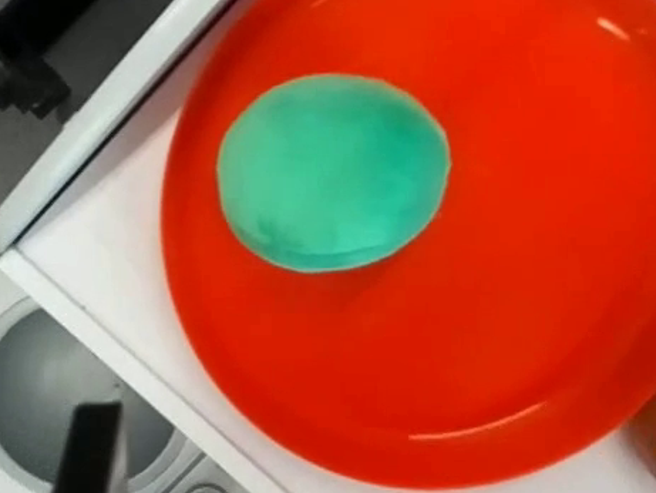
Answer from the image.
- Depth reading at the spot at [281, 342], in m? No need to be exact. Number only.
= 0.36
- Depth reading at the sink seen at [36, 376], in m? No need to be exact. Number only.
= 0.75
- Depth reading at the spot at [2, 59], in m? No need to be exact. Number only.
= 0.41
- Depth reading at the orange plate seen at [541, 255], in m? No need to be exact. Number only.
= 0.36
